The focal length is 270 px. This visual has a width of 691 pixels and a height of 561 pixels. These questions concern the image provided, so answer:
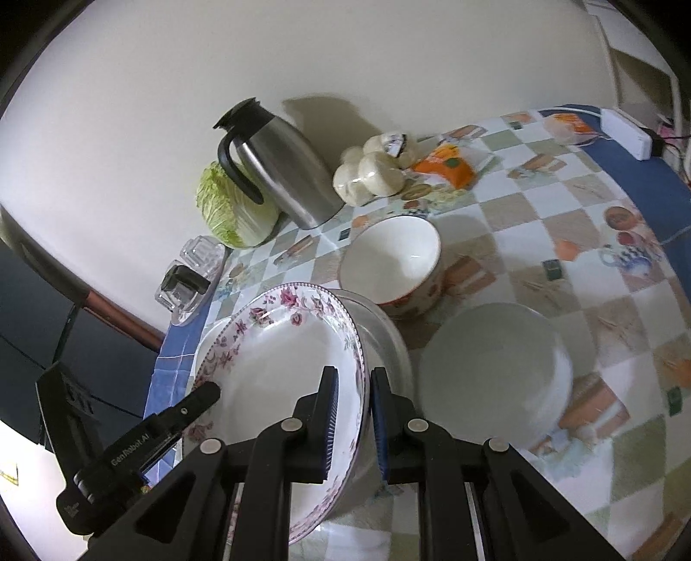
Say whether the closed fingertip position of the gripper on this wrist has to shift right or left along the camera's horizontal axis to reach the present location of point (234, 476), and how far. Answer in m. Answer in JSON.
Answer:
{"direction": "left", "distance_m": 0.036}

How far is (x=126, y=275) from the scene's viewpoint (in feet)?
2.943

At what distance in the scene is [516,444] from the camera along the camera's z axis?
0.131 metres

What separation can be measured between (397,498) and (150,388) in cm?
72.4

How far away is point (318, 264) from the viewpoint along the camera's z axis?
1.363 feet

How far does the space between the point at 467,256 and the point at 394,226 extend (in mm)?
90

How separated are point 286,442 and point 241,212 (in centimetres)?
51.4

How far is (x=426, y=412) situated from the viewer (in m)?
0.171

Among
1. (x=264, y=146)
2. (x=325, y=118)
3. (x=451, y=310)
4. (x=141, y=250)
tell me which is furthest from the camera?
(x=141, y=250)

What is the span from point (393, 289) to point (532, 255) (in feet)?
0.544

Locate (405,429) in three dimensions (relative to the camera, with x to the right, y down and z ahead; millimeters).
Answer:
(17, 39, 75)

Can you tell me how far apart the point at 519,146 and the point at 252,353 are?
1.586 ft

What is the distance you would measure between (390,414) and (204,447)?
0.204 ft

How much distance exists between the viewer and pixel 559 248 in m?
0.215

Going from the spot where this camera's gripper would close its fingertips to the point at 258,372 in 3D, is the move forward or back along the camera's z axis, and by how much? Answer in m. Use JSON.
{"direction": "forward", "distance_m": 0.073}

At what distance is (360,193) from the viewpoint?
410mm

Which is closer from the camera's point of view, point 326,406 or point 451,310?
point 326,406

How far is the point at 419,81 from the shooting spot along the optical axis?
0.348 meters

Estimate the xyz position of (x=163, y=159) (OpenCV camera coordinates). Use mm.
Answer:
(-478, -374, 480)

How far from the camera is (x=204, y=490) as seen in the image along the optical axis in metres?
0.048

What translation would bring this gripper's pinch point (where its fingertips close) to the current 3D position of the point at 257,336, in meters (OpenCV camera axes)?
(-0.081, -0.008, 0.090)

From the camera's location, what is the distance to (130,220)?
64.1 cm

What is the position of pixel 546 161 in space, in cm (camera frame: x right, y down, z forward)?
(29.3, -21.3, 27.0)

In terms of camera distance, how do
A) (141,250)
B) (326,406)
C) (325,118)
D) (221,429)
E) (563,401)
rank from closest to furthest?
(326,406), (563,401), (221,429), (325,118), (141,250)

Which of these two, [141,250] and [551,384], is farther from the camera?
[141,250]

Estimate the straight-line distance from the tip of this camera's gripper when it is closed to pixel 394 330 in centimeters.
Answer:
9.1

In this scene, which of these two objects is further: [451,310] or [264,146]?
[264,146]
